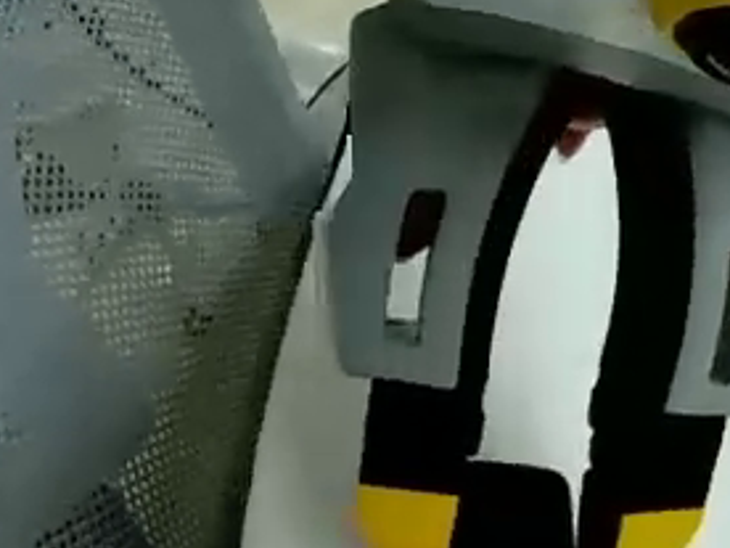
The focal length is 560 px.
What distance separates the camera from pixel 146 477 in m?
0.17

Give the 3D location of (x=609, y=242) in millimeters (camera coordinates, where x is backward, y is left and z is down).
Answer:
(-238, -110, -17)

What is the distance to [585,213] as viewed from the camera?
0.829 ft

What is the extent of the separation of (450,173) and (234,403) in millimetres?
138

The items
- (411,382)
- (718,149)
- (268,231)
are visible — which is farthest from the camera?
(268,231)

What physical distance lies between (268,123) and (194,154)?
4.0 centimetres

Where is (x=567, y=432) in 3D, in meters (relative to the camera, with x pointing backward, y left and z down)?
(-0.166, -0.065, 0.051)

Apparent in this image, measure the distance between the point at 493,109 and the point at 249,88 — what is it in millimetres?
164

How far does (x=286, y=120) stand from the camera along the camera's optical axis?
24.3cm

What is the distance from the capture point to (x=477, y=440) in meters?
0.11

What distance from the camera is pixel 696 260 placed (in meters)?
0.09

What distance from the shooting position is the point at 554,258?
0.746 ft

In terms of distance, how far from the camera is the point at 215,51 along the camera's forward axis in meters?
0.21

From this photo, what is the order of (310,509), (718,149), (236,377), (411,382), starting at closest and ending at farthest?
(718,149)
(411,382)
(310,509)
(236,377)

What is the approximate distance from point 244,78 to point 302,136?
44mm

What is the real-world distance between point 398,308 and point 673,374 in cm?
11.8

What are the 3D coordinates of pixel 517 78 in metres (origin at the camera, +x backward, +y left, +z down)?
(-0.081, -0.022, -0.031)

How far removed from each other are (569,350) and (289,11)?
276.6cm

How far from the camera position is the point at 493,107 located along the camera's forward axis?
84mm

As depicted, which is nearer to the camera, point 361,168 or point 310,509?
point 361,168

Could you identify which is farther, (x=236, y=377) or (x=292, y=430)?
(x=236, y=377)

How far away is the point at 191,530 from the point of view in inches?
6.64

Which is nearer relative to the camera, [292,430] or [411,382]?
[411,382]
